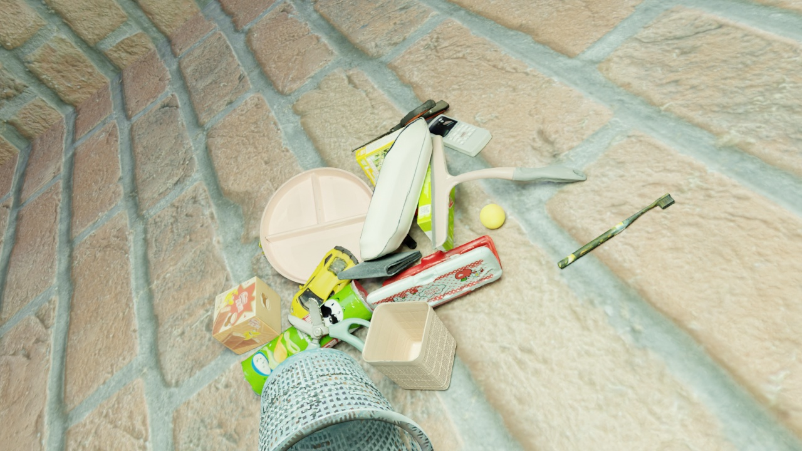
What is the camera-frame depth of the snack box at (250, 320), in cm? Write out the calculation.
Opposite edges: (247, 280), (247, 351)
Actual size across the view ≈ 13.0 cm
Apparent size = 351 - 280 = 71 px
Focal length ≈ 570 px
Distance from the camera = focal length · actual size / apparent size = 570 · 13.0 / 71 = 104.4 cm
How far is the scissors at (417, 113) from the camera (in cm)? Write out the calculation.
Opposite edges: (352, 150), (449, 105)
Actual size across the view ≈ 21.0 cm
Apparent size = √((449 - 352)² + (150 - 105)²) = 107 px
Distance from the camera = focal length · actual size / apparent size = 570 · 21.0 / 107 = 111.9 cm
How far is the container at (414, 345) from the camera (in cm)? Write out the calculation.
Opposite edges: (363, 346), (456, 346)
Actual size across the view ≈ 13.0 cm
Apparent size = 456 - 363 = 93 px
Distance from the camera = focal length · actual size / apparent size = 570 · 13.0 / 93 = 79.7 cm
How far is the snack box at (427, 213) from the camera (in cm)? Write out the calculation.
Opposite edges: (430, 165), (446, 250)
Actual size across the view ≈ 14.9 cm
Apparent size = √((446 - 430)² + (250 - 165)²) = 86 px
Distance from the camera = focal length · actual size / apparent size = 570 · 14.9 / 86 = 98.8 cm
